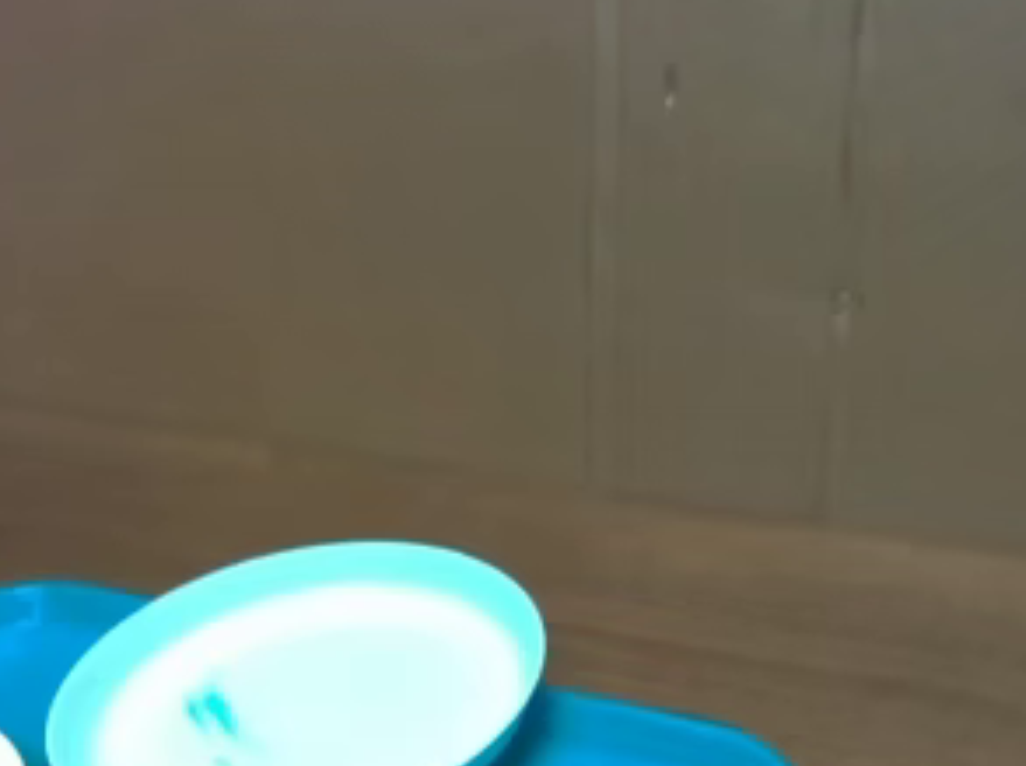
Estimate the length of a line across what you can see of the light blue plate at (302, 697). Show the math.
Physical span ~ 18.2 cm
Edges: (51, 711), (540, 670)
Span in the image = sqrt((540 - 51)**2 + (711 - 670)**2) = 491 px
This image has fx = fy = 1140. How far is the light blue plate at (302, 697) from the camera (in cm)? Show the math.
Distance = focal length * physical span / span in the image = 1140 * 18.2 / 491 = 42.3 cm
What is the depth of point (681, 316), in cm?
63.7
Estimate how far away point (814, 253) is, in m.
0.597
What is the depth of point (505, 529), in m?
0.641
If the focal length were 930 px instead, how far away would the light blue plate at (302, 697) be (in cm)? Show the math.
Distance = focal length * physical span / span in the image = 930 * 18.2 / 491 = 34.5 cm
